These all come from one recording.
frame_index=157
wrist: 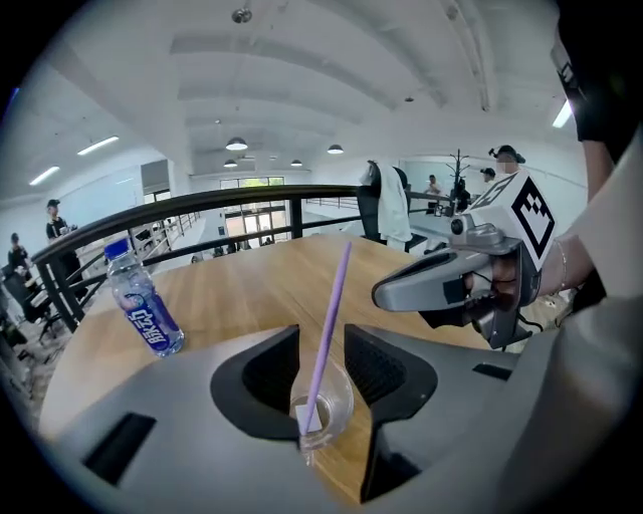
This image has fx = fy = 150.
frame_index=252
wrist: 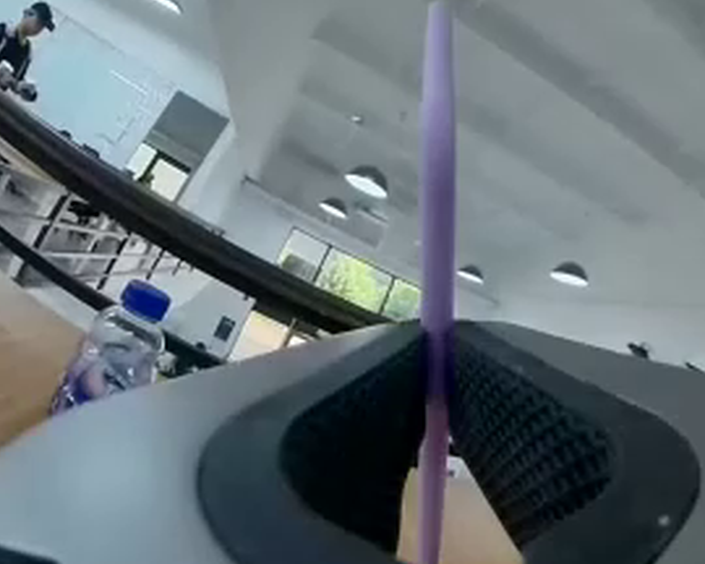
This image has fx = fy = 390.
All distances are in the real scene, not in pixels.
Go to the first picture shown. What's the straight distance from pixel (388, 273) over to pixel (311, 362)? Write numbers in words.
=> Fourteen inches
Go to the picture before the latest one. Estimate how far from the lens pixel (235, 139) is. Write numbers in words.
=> One hundred thirteen inches
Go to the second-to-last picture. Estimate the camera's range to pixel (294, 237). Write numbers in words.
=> Thirty-five inches
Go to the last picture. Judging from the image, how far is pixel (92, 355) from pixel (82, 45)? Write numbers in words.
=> Two hundred twenty-seven inches
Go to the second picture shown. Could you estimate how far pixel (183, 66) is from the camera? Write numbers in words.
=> One hundred eighty-two inches
